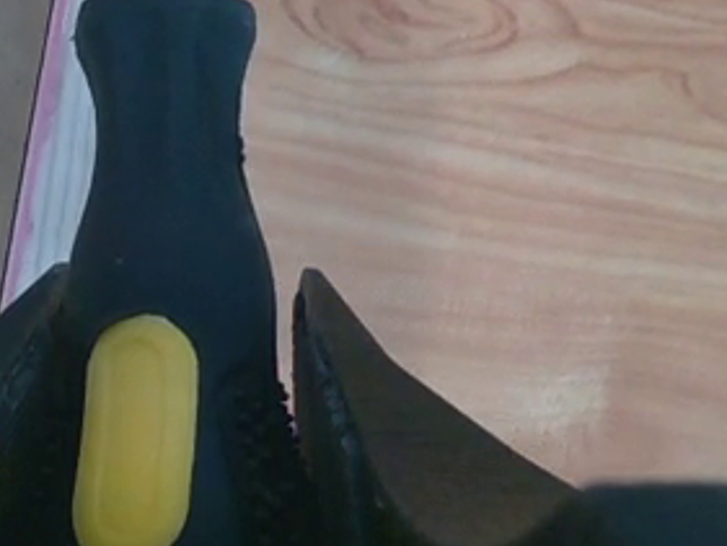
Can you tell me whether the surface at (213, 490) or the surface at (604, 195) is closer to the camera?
the surface at (213, 490)

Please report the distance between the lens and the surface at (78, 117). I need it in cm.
roughly 16.2 centimetres

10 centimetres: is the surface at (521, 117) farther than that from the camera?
yep

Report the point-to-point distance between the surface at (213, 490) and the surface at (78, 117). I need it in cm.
roughly 7.8 centimetres

